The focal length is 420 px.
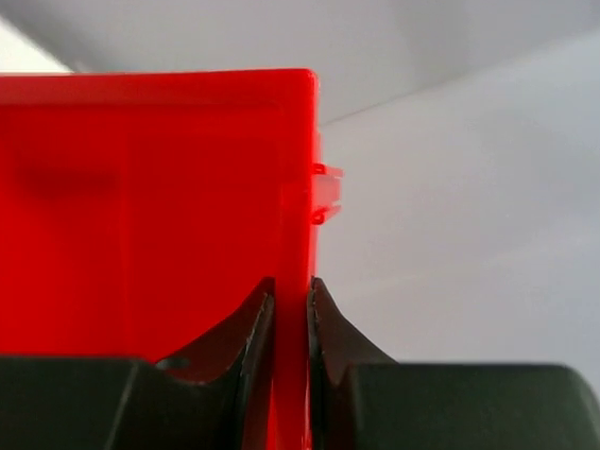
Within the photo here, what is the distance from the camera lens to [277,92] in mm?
114

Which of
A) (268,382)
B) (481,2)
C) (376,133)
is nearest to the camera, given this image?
(268,382)

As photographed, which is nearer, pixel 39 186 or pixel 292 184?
pixel 292 184

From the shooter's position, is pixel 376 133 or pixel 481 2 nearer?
pixel 481 2

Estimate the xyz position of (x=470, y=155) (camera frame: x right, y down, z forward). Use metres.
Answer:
(0.210, -0.085, 0.508)

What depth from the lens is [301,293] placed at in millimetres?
122

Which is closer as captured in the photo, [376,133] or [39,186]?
[39,186]

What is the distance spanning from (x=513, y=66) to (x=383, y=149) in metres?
0.19

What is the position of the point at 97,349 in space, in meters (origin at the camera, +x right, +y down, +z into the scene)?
(-0.084, 0.052, 0.172)

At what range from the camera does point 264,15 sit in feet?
1.40

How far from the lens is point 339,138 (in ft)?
1.95

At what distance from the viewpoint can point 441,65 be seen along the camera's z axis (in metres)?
0.51

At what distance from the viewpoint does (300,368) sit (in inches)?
4.88

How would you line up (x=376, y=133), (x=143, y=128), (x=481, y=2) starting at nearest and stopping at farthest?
(x=143, y=128) → (x=481, y=2) → (x=376, y=133)

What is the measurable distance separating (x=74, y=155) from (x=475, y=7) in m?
0.44

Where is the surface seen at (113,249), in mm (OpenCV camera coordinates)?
(-74, 10, 165)

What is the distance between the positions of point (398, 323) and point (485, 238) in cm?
14.0

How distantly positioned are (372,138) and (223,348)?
0.52 m

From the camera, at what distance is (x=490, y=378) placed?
0.03 meters

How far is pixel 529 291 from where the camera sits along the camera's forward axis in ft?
1.42

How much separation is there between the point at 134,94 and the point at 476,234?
0.44m

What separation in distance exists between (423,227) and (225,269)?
0.39m

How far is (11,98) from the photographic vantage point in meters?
0.13
